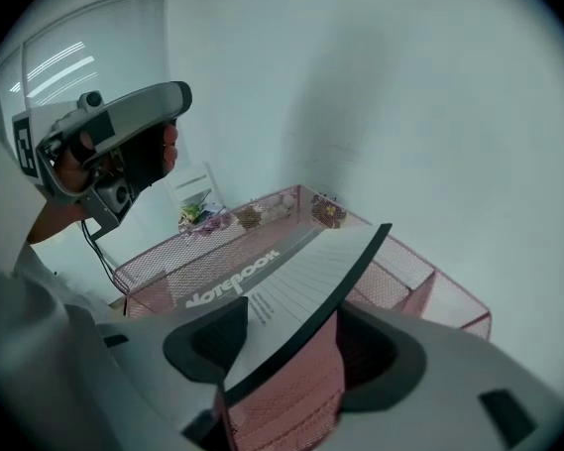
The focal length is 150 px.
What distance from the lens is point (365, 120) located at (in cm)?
30.4

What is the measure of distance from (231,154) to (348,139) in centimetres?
71.2

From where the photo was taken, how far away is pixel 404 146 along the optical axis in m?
0.260

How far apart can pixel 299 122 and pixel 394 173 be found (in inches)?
13.73

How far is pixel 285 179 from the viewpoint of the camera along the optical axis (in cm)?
62.1

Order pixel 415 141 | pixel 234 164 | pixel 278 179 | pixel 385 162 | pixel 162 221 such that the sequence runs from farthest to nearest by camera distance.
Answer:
pixel 162 221, pixel 234 164, pixel 278 179, pixel 385 162, pixel 415 141

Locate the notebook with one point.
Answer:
(299, 276)

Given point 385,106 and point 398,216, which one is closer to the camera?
point 385,106

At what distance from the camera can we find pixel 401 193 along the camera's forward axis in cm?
31.4

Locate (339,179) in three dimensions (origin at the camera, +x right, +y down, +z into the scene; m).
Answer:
(0.179, -0.144, 0.439)

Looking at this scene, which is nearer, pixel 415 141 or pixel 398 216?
pixel 415 141

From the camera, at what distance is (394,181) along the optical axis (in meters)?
0.316

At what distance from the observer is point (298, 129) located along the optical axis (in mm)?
473

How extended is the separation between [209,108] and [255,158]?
1.914 ft

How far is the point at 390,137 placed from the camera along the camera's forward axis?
278 mm

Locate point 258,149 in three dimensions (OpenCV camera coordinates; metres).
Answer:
(-0.117, -0.370, 0.680)

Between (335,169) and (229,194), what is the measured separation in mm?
861

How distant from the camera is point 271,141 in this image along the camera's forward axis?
1.952 ft
